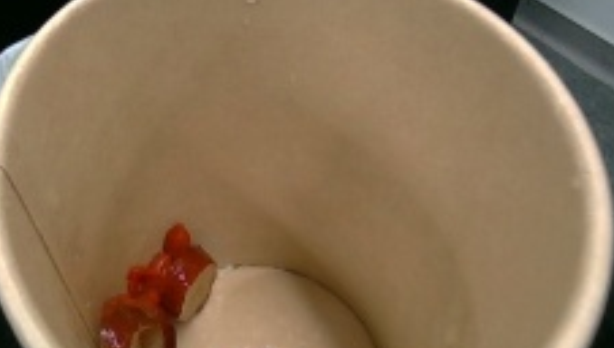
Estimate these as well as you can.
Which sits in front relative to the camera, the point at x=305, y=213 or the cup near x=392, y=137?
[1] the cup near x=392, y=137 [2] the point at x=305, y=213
1
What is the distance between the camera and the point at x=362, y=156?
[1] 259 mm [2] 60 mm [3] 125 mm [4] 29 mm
3
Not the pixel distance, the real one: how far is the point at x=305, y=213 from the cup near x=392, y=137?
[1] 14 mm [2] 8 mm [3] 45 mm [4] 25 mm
3
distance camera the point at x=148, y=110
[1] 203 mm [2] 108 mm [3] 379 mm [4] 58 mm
2
